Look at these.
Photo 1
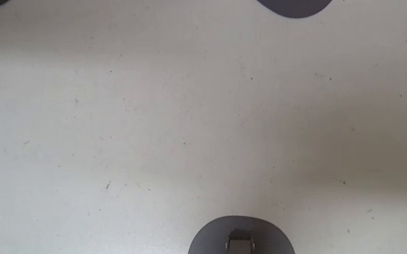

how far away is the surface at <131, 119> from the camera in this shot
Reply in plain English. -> 9.9 inches from the camera.
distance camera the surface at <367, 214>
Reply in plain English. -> About 8.6 inches.
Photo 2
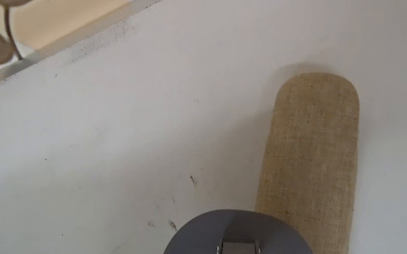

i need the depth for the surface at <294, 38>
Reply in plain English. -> Looks like 10.8 inches.
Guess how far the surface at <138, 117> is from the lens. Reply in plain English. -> Depth: 11.8 inches.
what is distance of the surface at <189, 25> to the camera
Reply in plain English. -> 12.7 inches.
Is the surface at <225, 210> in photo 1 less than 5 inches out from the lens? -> No.
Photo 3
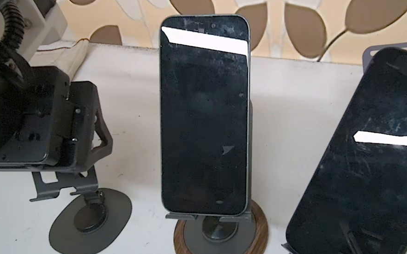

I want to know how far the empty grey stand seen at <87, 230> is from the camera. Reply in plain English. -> Maybe 13.2 inches.
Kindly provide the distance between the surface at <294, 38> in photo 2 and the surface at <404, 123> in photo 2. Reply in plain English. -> It comes to 4.4 inches.
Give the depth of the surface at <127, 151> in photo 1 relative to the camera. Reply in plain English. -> I'd estimate 9.7 inches.
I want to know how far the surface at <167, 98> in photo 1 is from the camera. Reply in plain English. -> It's about 9.8 inches away.
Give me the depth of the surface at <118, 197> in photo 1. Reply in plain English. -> Its depth is about 9.5 inches.
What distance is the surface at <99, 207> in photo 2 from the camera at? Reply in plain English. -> That's 11.0 inches.
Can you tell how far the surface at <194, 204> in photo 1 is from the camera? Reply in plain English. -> Around 9.2 inches.
